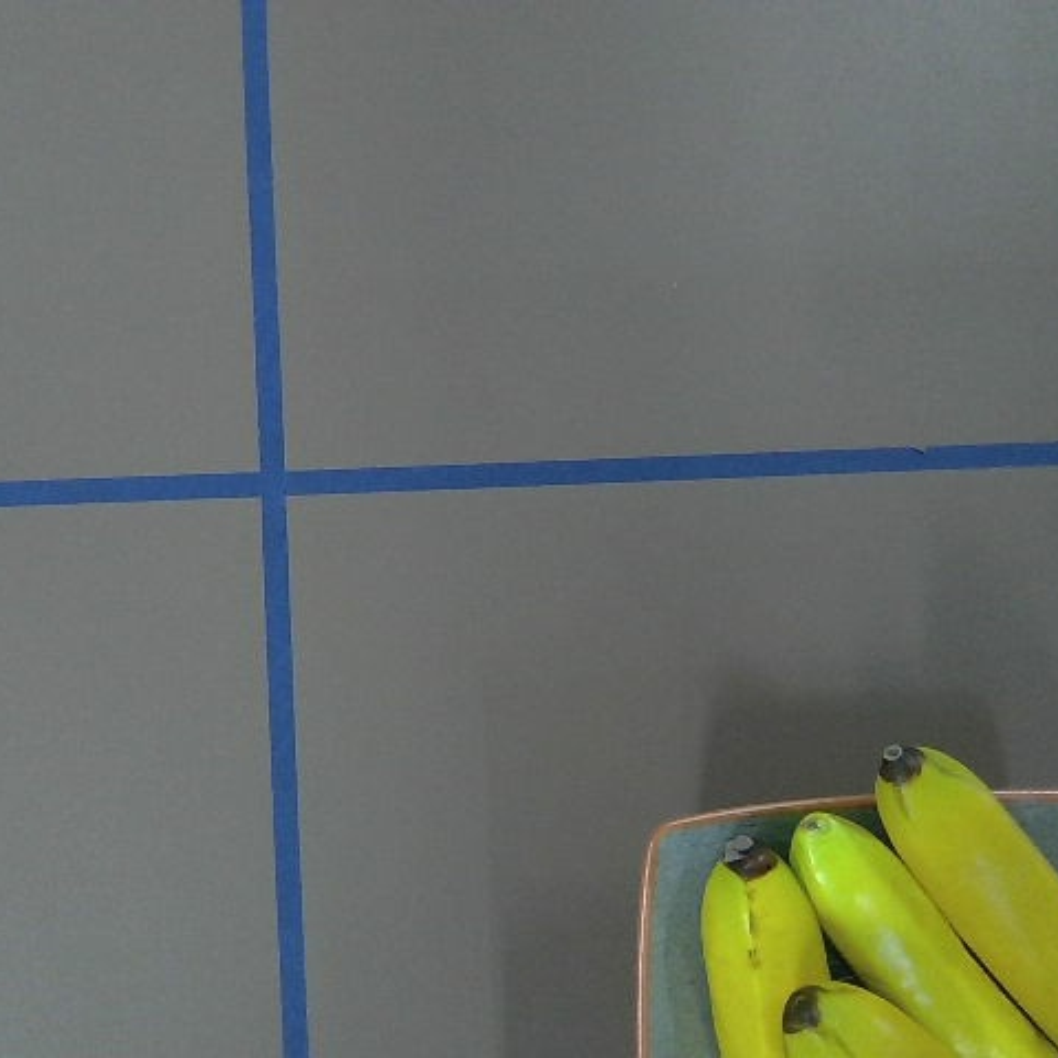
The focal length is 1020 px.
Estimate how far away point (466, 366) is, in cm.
42.0
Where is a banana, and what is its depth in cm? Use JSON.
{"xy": [979, 865], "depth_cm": 33.4}
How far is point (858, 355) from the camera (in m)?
0.43
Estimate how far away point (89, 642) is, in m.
0.41
